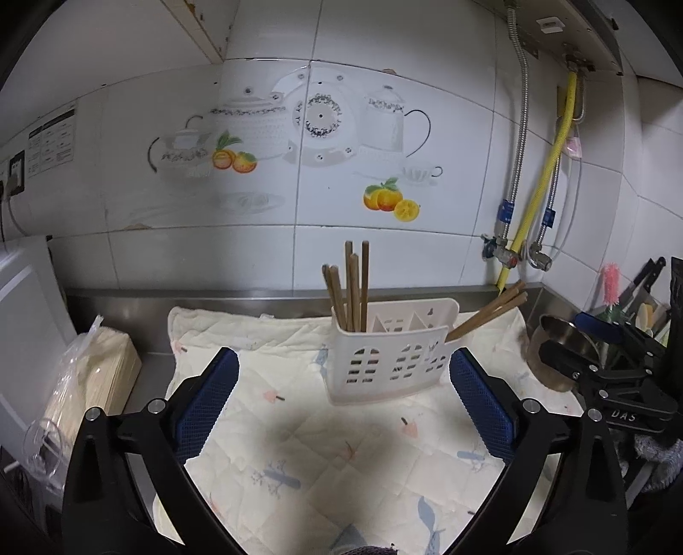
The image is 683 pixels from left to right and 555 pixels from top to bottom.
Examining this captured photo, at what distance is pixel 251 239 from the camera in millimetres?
375

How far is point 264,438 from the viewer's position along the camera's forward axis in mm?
284

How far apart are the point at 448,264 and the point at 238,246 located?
1.242 ft

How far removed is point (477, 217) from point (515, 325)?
30.5cm

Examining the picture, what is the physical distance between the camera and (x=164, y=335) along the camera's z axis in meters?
0.371

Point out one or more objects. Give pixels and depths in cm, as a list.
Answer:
- quilted mat [299,448]: 28.0 cm
- holder [391,363]: 33.2 cm

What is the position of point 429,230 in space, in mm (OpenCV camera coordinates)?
(149, -79, 438)

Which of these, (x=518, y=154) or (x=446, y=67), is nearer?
(x=446, y=67)

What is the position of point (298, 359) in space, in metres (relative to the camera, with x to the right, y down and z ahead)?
(-0.076, 0.139, 0.418)

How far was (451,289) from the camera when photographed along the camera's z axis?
1.628 ft

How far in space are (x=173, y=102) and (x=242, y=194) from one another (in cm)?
18.4

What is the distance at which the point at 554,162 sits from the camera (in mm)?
344

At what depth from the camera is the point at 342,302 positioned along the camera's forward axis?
0.267m

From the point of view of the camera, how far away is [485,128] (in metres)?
0.369

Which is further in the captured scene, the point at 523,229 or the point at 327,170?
the point at 523,229

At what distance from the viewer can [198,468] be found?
0.218m

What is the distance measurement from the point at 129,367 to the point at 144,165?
0.319m

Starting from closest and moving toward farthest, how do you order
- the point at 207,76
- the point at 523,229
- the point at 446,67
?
the point at 207,76
the point at 446,67
the point at 523,229
